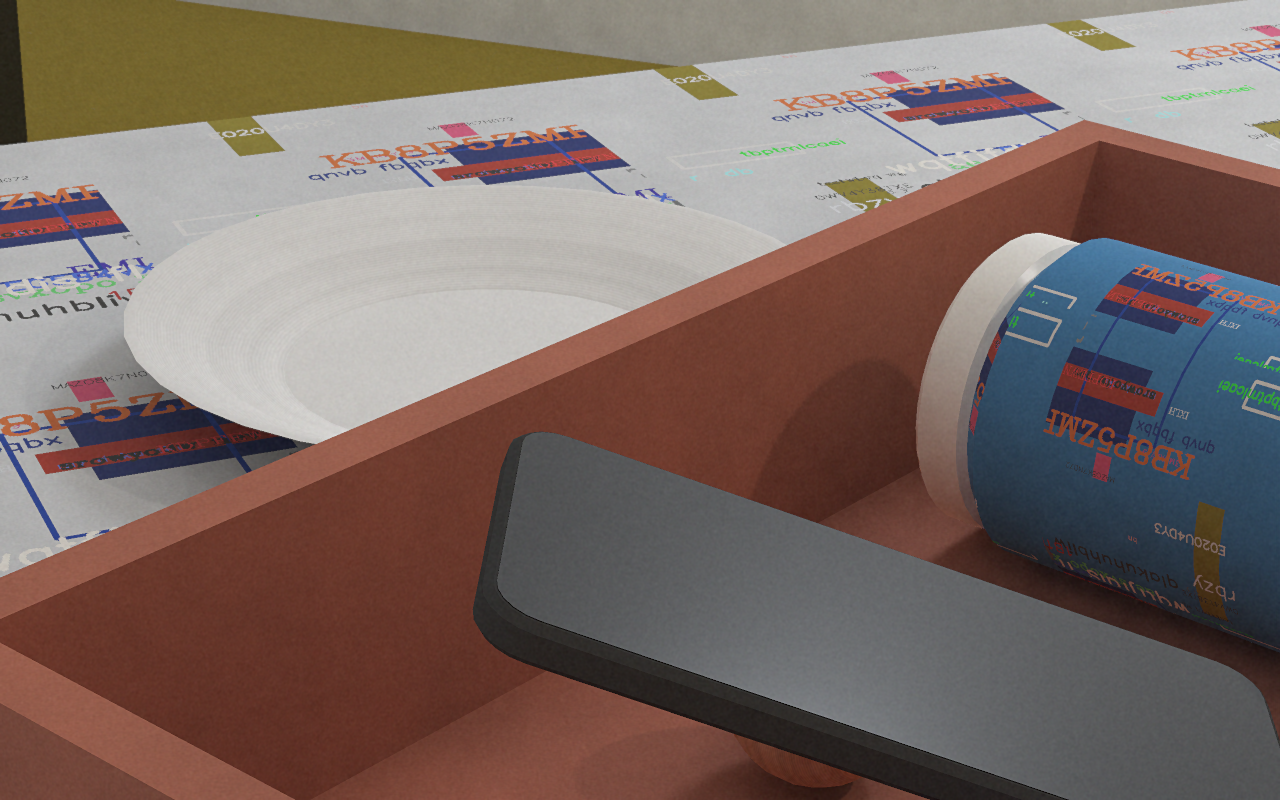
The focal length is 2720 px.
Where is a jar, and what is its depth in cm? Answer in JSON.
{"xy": [1115, 424], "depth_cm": 61.1}
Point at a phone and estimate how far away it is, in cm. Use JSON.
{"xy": [847, 644], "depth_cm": 47.3}
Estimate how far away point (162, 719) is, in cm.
52.7
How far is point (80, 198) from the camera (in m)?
0.907
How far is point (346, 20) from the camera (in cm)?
386.6
